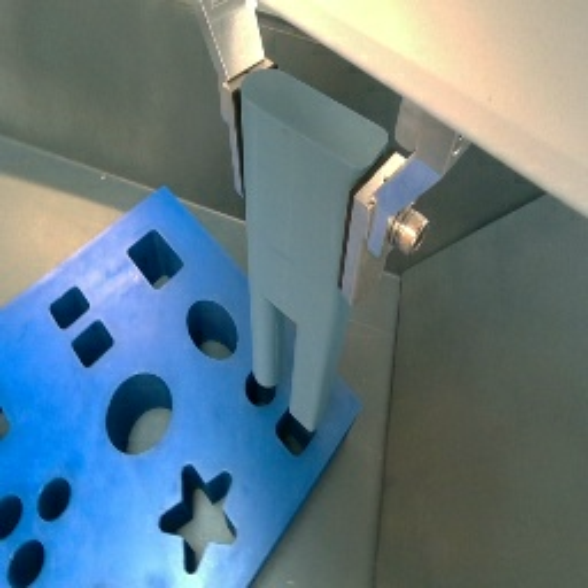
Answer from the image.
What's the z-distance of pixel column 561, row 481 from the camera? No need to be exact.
Maybe 20 cm.
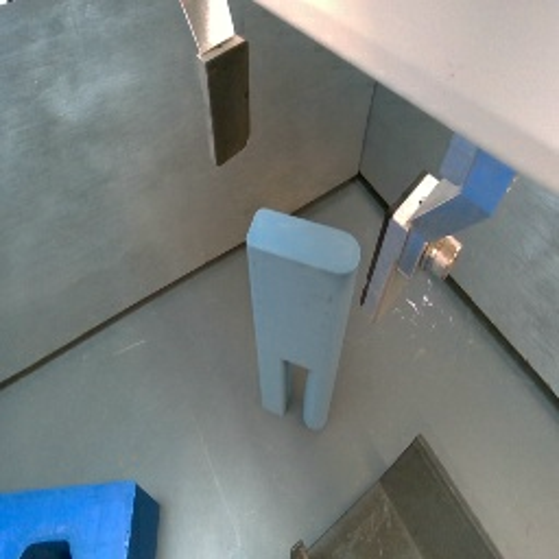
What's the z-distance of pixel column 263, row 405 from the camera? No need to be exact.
Maybe 28 cm.
